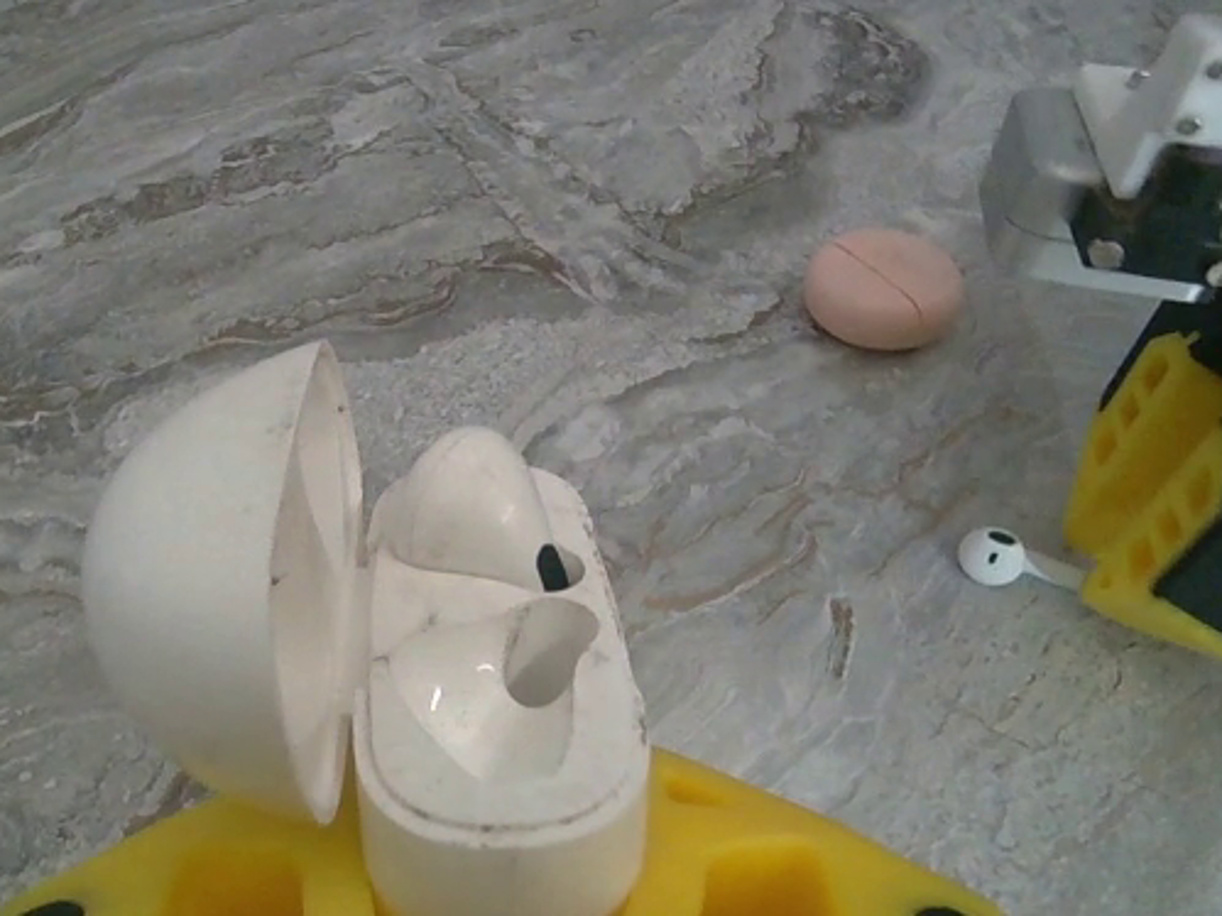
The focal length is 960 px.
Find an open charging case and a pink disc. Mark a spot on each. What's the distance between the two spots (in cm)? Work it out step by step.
Open charging case: pixel (495, 767), depth ≈ 6.1 cm
Pink disc: pixel (885, 292), depth ≈ 30.4 cm
Gap in the image plane ≈ 14.5 cm
Depth gap = 30.4 - 6.1 = 24.3 cm
Distance = sqrt(gap in the image plane^2 + depth gap^2) = sqrt(14.5^2 + 24.3^2) = 28.3 cm
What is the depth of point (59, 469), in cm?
28.9
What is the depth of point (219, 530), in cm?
6.0
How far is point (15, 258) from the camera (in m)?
0.36
